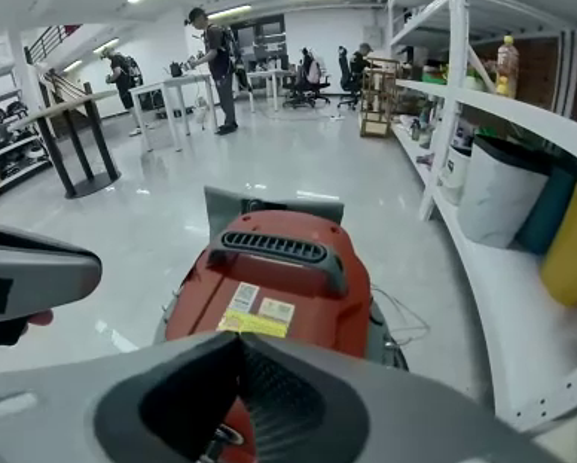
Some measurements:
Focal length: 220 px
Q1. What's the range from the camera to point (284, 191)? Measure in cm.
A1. 132 cm

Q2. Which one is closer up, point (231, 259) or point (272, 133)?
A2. Point (231, 259)

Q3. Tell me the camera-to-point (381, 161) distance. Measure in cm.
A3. 171 cm

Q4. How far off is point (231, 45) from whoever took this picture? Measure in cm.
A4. 208 cm

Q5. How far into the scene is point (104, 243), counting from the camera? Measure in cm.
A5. 91 cm

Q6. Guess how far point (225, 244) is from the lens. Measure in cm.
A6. 22 cm

